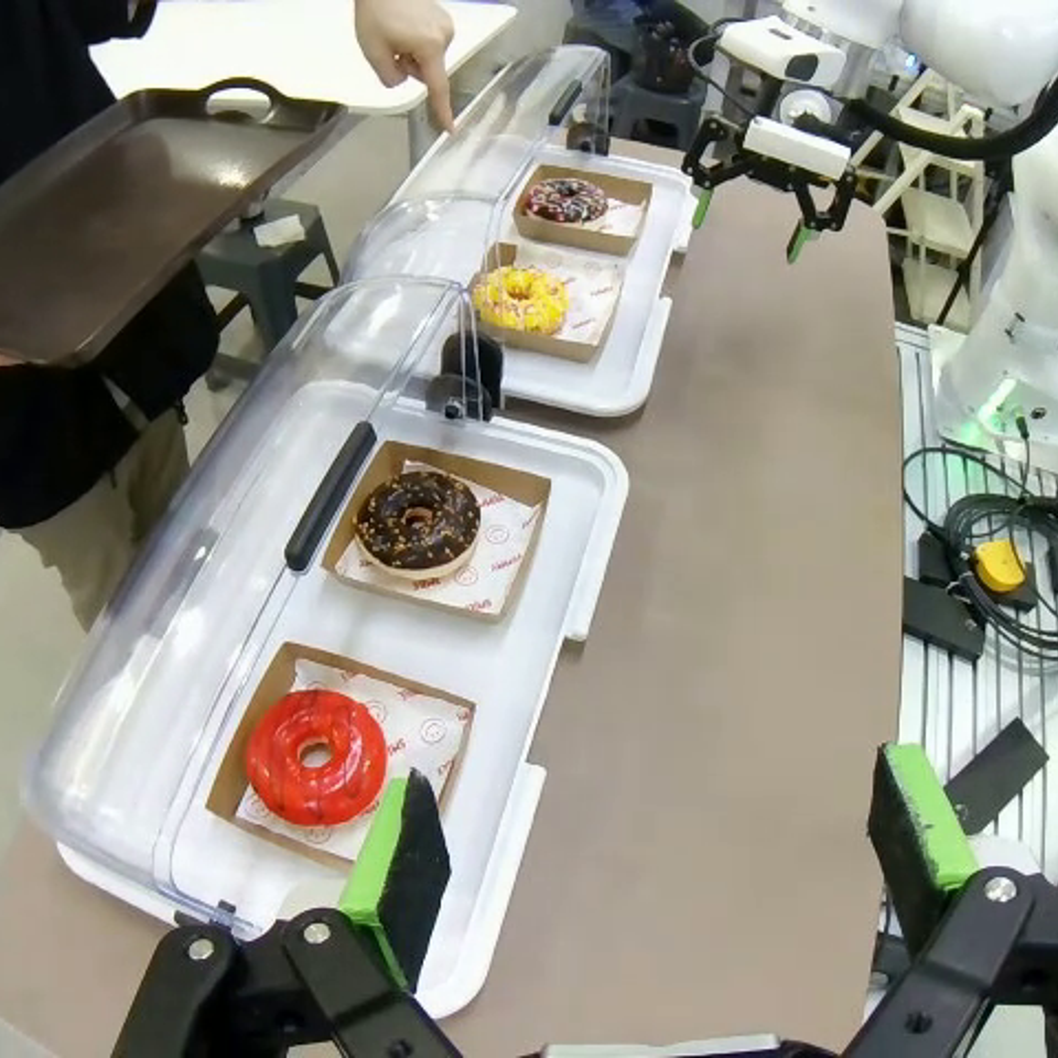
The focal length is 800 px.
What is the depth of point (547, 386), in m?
0.69
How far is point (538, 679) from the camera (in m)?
0.55
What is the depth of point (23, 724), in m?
1.33
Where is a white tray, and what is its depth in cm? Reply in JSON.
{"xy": [494, 666], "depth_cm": 55.4}
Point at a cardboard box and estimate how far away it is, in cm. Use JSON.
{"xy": [622, 188], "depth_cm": 90.9}
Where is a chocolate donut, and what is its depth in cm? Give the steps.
Position in the image: (417, 523)
Edge pixels: (355, 523), (479, 523)
Apparent size = 479 - 355 = 124 px
Real size ≈ 9.4 cm
Distance = focal length * real size / apparent size = 800 * 9.4 / 124 = 60.6 cm
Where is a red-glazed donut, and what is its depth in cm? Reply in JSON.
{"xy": [309, 794], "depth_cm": 45.4}
